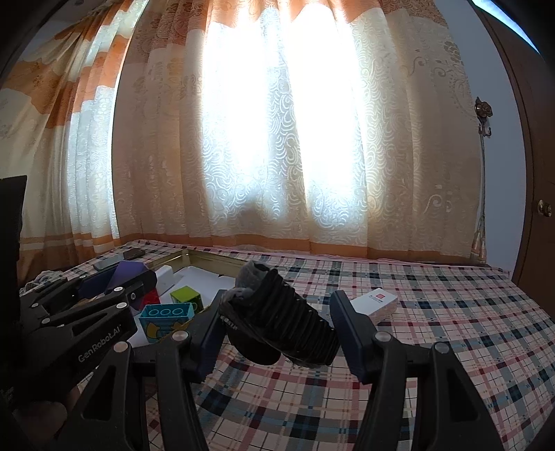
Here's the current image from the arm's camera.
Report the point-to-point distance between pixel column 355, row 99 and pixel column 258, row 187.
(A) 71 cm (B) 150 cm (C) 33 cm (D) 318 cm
C
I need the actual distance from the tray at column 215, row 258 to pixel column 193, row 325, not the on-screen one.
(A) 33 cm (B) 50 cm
A
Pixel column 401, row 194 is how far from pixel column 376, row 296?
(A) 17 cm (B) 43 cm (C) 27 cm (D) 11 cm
C
